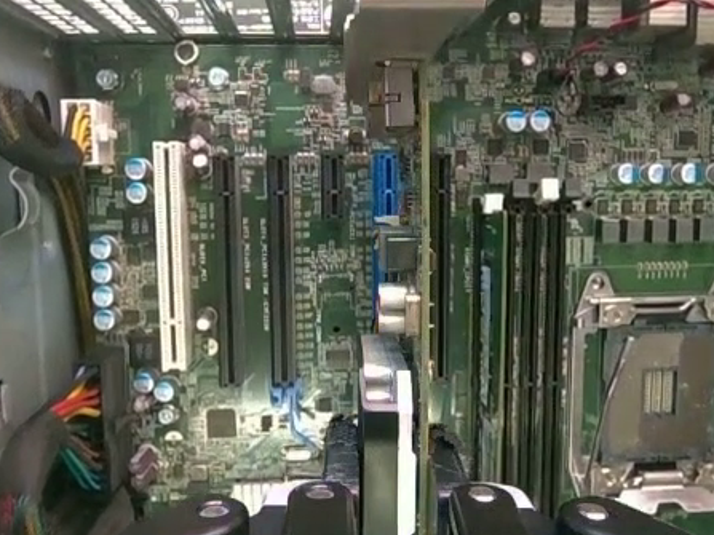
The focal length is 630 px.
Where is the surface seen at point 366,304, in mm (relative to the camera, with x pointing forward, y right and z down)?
(253, 4, 15)

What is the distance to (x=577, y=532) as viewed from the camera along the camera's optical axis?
9.6cm

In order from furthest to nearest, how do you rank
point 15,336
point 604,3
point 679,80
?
point 679,80
point 604,3
point 15,336

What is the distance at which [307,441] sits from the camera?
25.8cm

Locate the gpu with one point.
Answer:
[387,388]

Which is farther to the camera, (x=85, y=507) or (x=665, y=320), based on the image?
(x=665, y=320)

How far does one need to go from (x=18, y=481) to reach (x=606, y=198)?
0.230 meters

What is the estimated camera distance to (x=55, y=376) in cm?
22.9

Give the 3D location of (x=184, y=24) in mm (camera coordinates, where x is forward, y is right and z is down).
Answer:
(215, -60, -84)

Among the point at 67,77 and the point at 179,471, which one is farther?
the point at 179,471

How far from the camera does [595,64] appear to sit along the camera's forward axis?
23.6 cm

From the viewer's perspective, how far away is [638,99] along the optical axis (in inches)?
9.83

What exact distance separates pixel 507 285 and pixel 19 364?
17.8 centimetres

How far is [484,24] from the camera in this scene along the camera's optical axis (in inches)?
9.47

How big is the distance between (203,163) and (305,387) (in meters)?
0.097

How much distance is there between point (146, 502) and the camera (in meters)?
0.257

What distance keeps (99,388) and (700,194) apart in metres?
0.247

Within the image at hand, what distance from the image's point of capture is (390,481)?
0.129 metres
